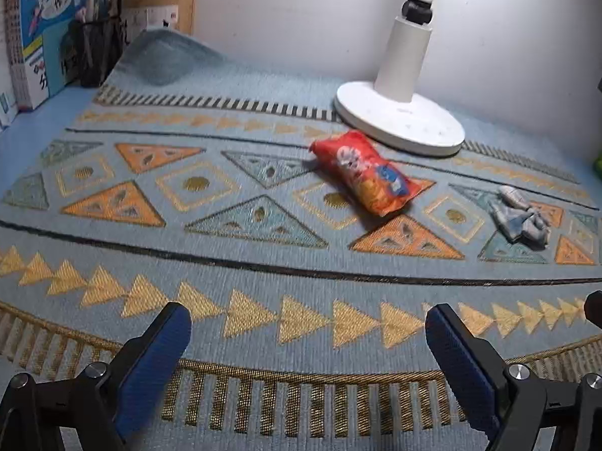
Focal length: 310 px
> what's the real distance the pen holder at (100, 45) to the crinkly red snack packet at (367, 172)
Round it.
About 14 in
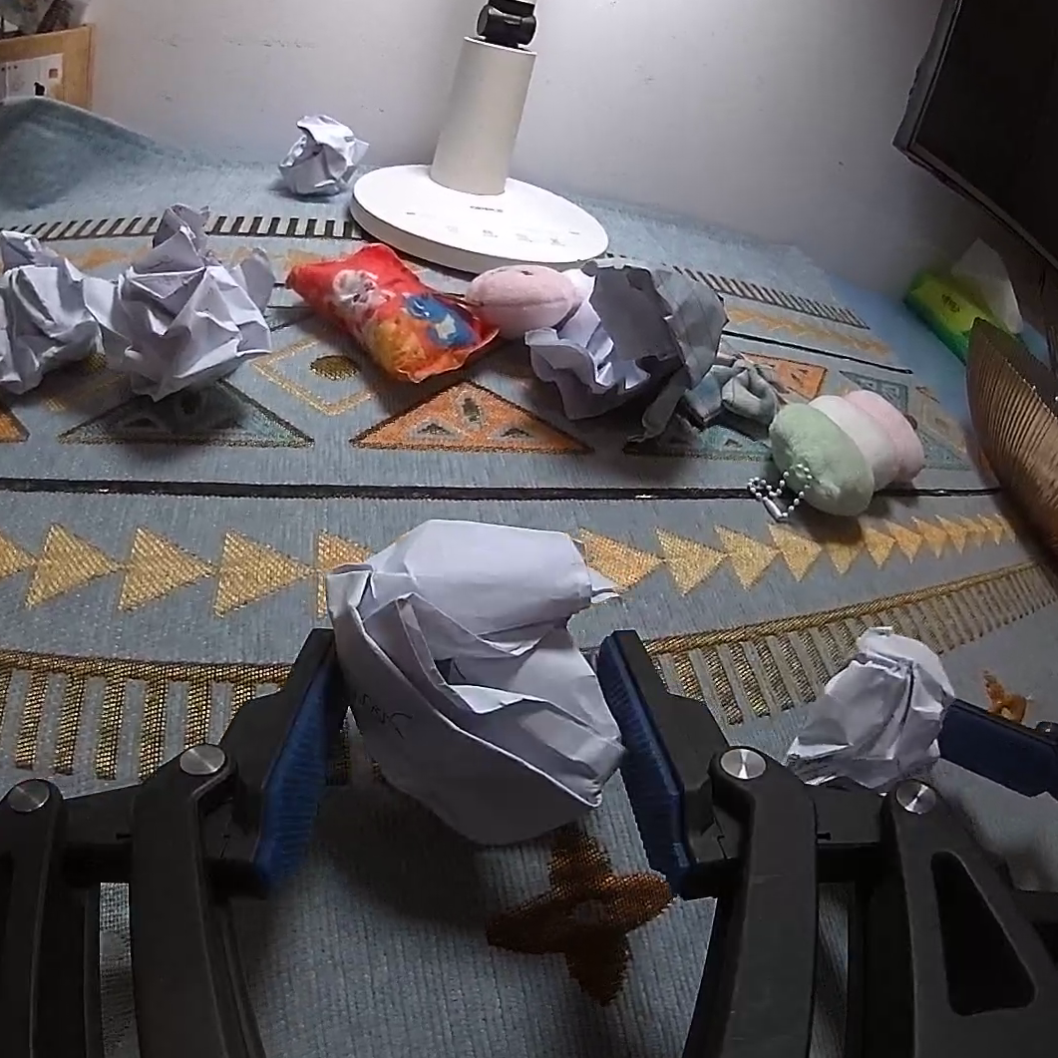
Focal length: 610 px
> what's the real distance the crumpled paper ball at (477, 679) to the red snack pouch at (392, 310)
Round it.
About 6 in
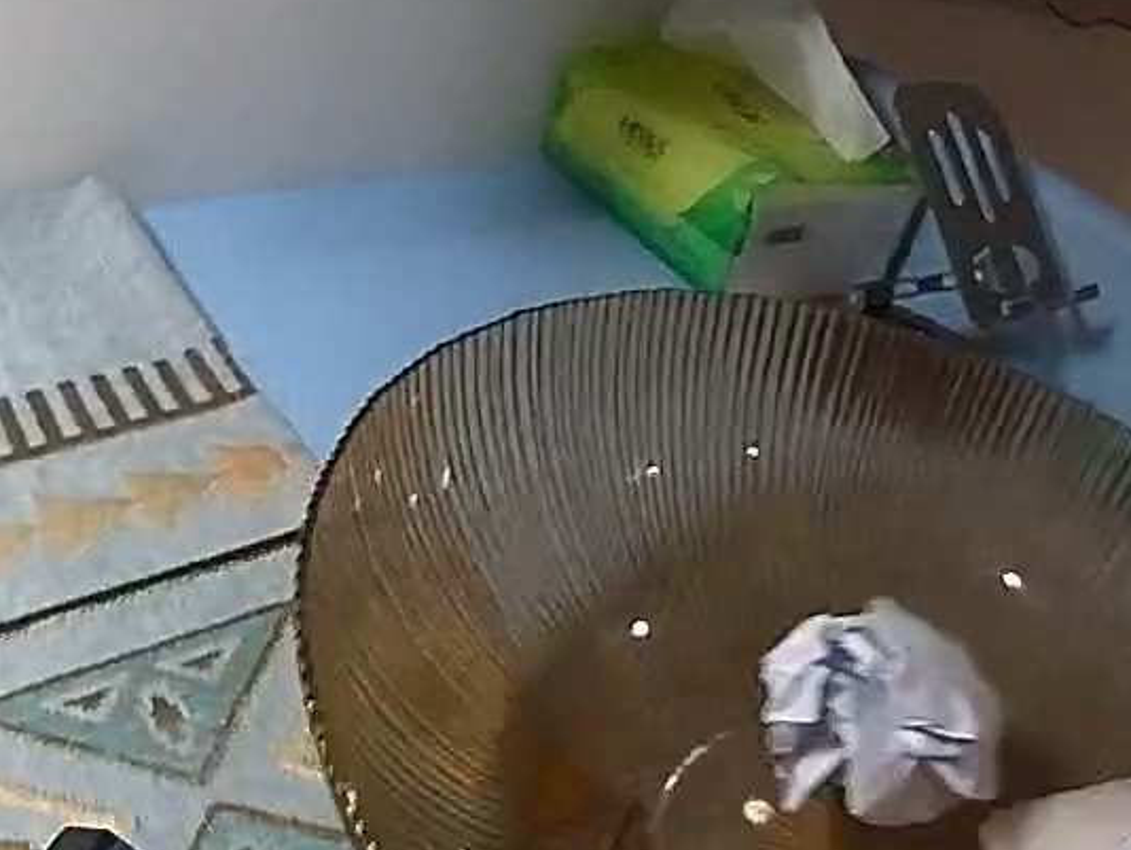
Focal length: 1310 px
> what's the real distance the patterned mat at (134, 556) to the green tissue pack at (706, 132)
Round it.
About 11 in
